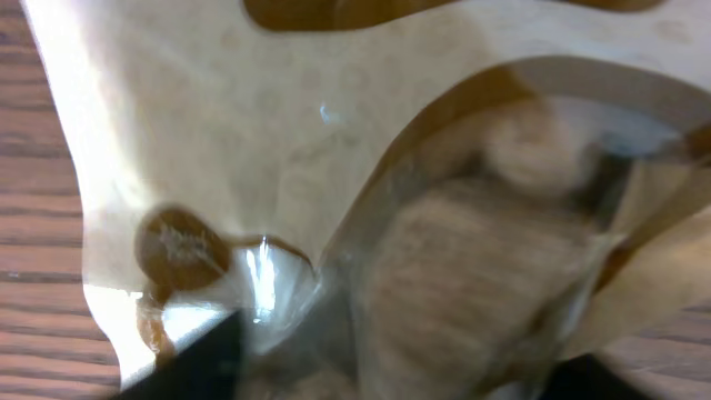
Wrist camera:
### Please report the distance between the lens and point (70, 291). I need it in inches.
4.1

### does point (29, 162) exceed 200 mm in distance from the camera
no

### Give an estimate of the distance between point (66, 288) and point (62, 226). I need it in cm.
2.2

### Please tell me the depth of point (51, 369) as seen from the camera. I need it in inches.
4.7

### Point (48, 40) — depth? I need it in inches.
3.0

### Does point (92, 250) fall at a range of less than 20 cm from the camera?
yes

